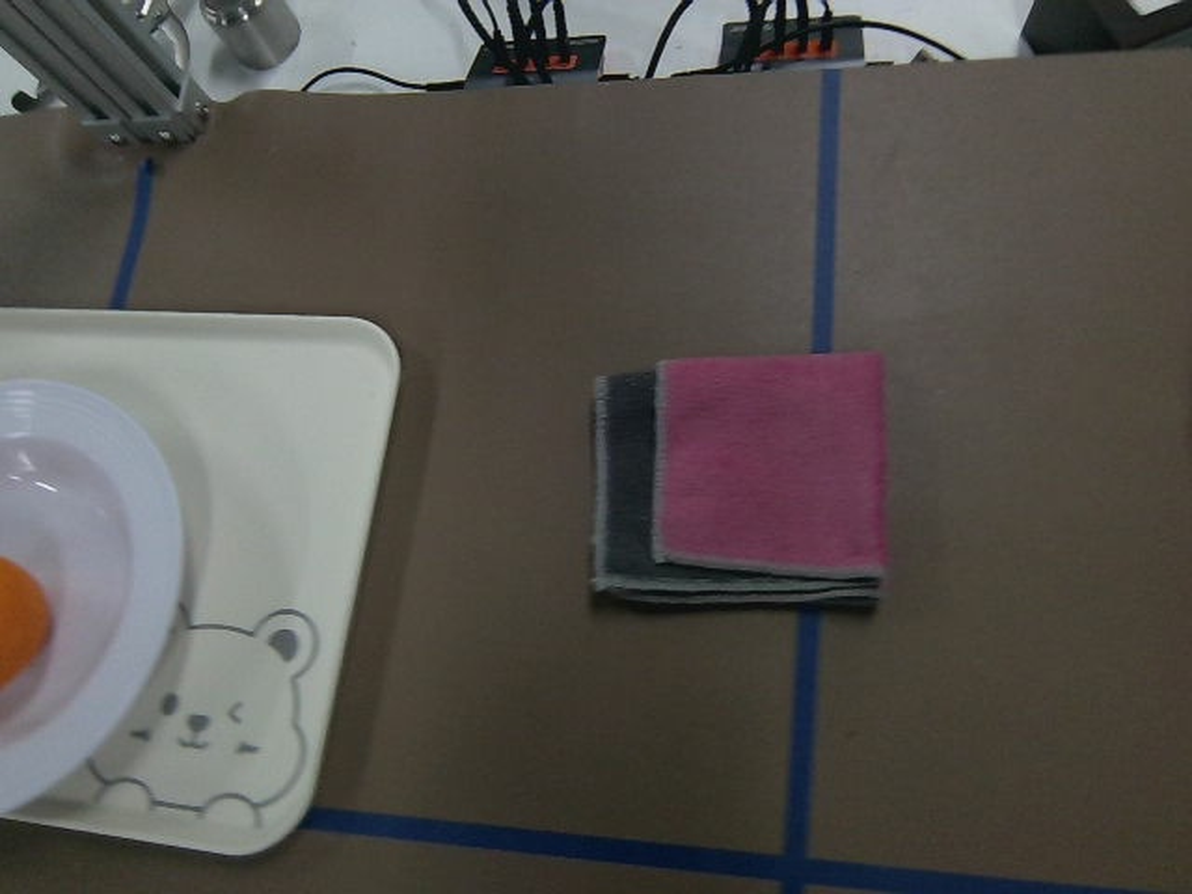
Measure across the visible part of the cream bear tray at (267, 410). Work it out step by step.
Physical span ≈ 26.2 cm
Edge pixels: (184, 847), (200, 316)
Apparent span = √((200 - 184)² + (847 - 316)²) = 531 px
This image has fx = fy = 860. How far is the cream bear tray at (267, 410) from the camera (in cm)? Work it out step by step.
Distance from the camera = focal length × physical span / apparent span = 860 × 26.2 / 531 = 42.4 cm
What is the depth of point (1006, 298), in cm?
42.5
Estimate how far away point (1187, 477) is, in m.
0.391
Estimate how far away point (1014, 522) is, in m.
0.393
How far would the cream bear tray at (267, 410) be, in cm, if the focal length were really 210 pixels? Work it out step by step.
Distance from the camera = focal length × physical span / apparent span = 210 × 26.2 / 531 = 10.4 cm
